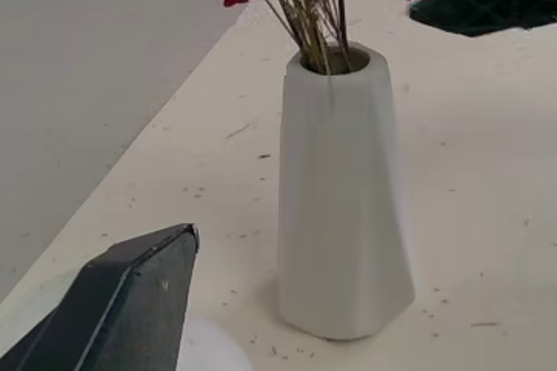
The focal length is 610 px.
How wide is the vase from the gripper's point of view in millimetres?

~55 mm

